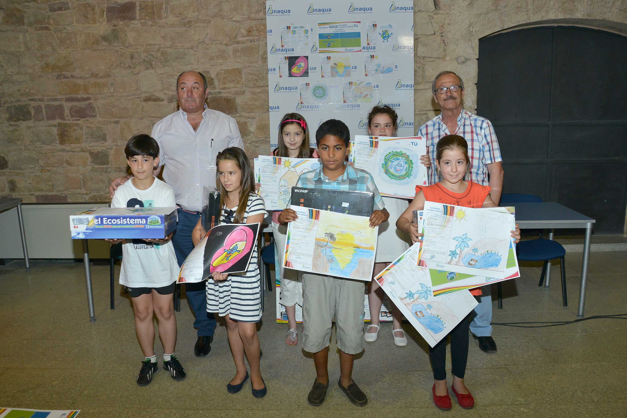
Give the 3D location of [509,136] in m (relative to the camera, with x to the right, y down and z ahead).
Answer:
(2.43, -0.90, 5.35)

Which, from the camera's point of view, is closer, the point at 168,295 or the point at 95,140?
the point at 168,295

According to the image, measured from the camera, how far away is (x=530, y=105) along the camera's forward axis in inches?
208

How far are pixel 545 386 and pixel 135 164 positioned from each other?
275 cm

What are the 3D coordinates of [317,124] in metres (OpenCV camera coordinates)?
(0.04, -0.94, 4.82)

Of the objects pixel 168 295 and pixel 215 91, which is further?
pixel 215 91

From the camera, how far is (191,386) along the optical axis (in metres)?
2.65

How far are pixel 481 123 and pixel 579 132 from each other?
3.19 meters

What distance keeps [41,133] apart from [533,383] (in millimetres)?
5658

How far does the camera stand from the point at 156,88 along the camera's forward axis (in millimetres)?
5004

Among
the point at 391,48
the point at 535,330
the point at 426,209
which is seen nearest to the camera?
the point at 426,209

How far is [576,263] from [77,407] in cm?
490

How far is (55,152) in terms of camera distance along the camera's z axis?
525cm

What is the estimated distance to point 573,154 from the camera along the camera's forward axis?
5.40 metres

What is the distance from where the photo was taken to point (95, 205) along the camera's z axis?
491 centimetres

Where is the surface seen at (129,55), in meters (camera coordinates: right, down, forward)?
(-2.11, -1.77, 4.98)

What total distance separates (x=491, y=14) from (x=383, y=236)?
3.18 meters

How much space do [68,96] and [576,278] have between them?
5.97 metres

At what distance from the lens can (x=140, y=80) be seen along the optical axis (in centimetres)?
501

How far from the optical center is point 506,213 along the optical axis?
6.95 feet

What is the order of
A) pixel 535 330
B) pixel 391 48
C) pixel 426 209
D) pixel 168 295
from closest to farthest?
pixel 426 209 < pixel 168 295 < pixel 535 330 < pixel 391 48

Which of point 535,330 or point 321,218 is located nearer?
point 321,218

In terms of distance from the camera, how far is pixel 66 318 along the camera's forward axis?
12.2 ft
